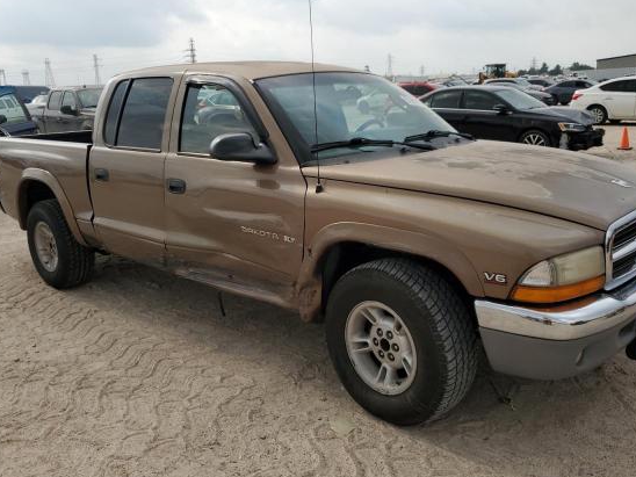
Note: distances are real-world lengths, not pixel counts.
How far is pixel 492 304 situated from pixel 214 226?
5.95 ft

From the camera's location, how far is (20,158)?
5.39 metres

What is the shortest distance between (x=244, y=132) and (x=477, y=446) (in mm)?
2124

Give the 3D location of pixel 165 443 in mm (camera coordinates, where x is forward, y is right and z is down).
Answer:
(3081, -768, 1034)

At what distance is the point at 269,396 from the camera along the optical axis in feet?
11.5

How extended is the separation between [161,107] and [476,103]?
922cm

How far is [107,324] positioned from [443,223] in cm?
296

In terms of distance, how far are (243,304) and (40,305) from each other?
172 cm

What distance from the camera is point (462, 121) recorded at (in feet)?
39.4

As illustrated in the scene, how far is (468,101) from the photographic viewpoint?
40.1 feet

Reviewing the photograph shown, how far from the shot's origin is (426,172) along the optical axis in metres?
3.07

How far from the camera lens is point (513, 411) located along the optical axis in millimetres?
3243

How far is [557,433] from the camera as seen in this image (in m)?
3.04

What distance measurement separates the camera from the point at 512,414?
3.21m

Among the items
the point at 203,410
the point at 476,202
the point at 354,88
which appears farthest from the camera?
the point at 354,88

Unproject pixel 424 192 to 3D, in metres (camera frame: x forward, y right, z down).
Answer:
(2.90, 0.51, -0.22)

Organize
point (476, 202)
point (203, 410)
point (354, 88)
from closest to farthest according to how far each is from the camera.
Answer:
1. point (476, 202)
2. point (203, 410)
3. point (354, 88)

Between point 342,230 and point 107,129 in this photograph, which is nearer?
point 342,230

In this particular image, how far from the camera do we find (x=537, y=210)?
2.65m

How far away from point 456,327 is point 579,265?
24.1 inches

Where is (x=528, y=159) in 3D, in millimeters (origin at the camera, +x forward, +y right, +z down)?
(3446, 1212, -454)

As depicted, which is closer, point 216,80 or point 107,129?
point 216,80

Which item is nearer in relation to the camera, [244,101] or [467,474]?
[467,474]
